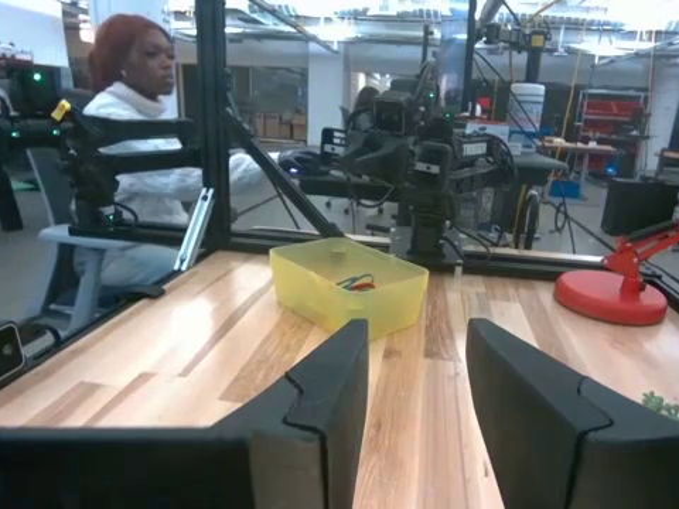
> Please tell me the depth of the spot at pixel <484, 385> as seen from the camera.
0.090m.
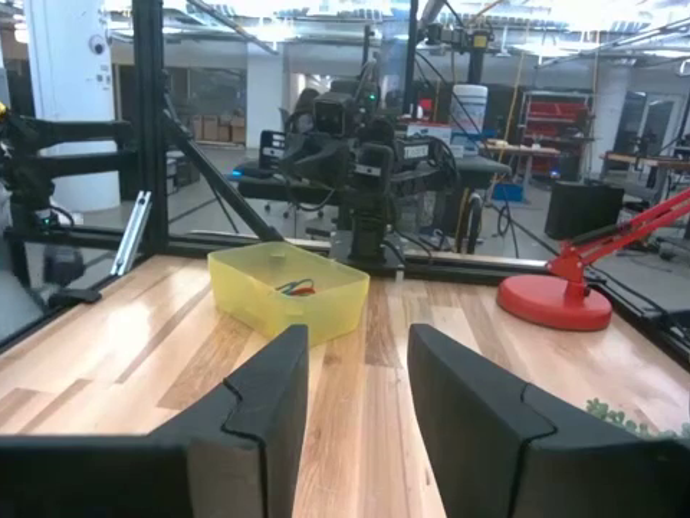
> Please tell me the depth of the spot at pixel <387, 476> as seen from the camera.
0.342m.
